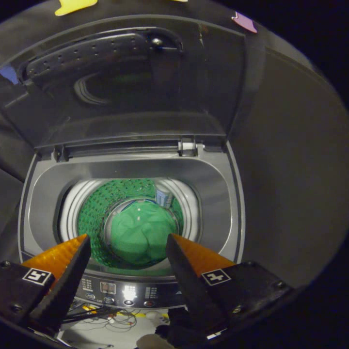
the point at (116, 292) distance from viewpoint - 5.3 in
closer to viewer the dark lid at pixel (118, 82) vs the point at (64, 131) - the dark lid at pixel (118, 82)
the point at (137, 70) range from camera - 5.1 in
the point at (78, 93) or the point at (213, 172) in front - the point at (78, 93)
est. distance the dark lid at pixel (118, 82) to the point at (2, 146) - 29.6 in
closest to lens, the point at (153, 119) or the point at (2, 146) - the point at (153, 119)
